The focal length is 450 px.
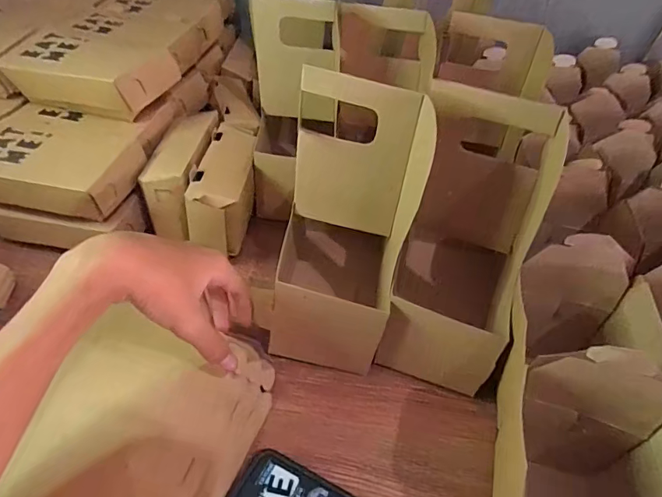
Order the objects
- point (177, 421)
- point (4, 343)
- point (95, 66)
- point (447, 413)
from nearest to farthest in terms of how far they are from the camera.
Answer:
point (4, 343) → point (177, 421) → point (447, 413) → point (95, 66)

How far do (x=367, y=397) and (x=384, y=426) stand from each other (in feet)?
0.092

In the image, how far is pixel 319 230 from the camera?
53.1 cm

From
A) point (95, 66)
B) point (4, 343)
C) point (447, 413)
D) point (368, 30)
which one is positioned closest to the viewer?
point (4, 343)

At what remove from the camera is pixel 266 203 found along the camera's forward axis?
52.9cm

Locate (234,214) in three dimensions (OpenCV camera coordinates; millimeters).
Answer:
(-98, -35, 455)

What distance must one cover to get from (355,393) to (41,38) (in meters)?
0.516

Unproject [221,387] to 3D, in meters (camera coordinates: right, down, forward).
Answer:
(-0.087, 0.111, 0.355)

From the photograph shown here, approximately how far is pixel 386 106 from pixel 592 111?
373 millimetres

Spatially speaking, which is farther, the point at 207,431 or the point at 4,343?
the point at 207,431

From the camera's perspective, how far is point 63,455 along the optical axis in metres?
0.296

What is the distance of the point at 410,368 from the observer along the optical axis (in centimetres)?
38.7

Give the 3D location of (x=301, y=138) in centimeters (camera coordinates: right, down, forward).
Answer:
(-2.4, -9.1, 36.6)

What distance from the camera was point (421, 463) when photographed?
34.5 cm

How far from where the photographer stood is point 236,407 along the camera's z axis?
353 millimetres

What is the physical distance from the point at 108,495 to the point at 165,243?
16.6 cm

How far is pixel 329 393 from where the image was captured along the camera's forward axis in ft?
1.270

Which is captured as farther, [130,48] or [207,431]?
[130,48]

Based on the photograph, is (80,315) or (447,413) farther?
(447,413)

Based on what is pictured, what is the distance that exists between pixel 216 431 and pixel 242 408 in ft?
0.091

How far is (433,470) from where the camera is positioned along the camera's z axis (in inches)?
13.43

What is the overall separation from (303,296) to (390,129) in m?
0.160

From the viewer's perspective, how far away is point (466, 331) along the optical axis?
34.1 centimetres
